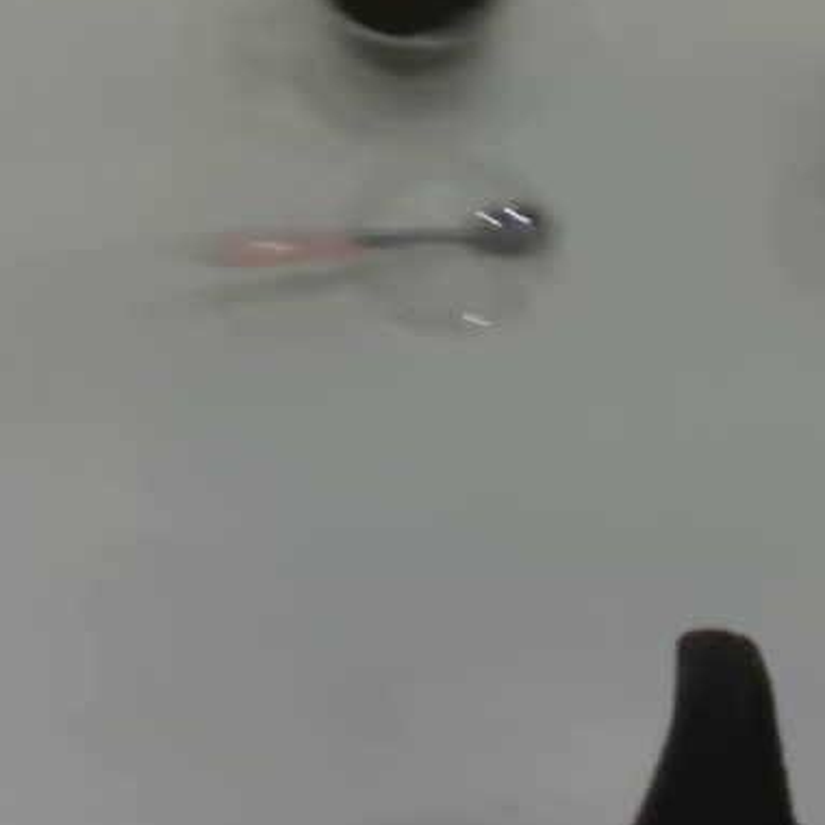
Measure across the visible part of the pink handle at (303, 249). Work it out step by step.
Real span ≈ 6.1 cm
Endpoints: (218, 249), (359, 249)
Span in pixels = 359 - 218 = 141 px
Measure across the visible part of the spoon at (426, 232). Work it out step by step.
Real span ≈ 14.1 cm
Endpoints: (232, 240), (549, 227)
Span in pixels = √((549 - 232)² + (240 - 227)²) = 317 px
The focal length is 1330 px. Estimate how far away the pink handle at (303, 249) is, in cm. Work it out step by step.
Depth = focal length · real span / span in pixels = 1330 · 6.1 / 141 = 57.5 cm
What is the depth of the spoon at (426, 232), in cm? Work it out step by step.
Depth = focal length · real span / span in pixels = 1330 · 14.1 / 317 = 59.2 cm
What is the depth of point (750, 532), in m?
0.564
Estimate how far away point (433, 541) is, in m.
0.552
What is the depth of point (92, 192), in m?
0.593
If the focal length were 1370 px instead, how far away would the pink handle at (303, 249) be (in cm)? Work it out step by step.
Depth = focal length · real span / span in pixels = 1370 · 6.1 / 141 = 59.3 cm
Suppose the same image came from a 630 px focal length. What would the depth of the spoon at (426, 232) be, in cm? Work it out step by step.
Depth = focal length · real span / span in pixels = 630 · 14.1 / 317 = 28.0 cm
